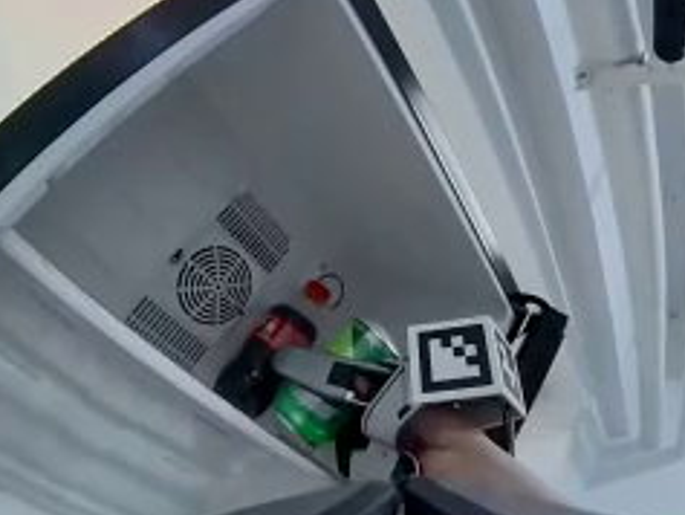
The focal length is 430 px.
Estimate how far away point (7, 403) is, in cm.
29.0
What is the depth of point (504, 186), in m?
1.16
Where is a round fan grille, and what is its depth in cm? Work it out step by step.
Position in the image: (215, 284)
Opposite edges: (184, 312), (242, 255)
Apparent size = √((242 − 184)² + (312 − 255)²) = 81 px
Physical size ≈ 8.1 cm
Depth = focal length × physical size ÷ apparent size = 430 × 8.1 ÷ 81 = 43.0 cm
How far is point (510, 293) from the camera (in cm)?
44.1
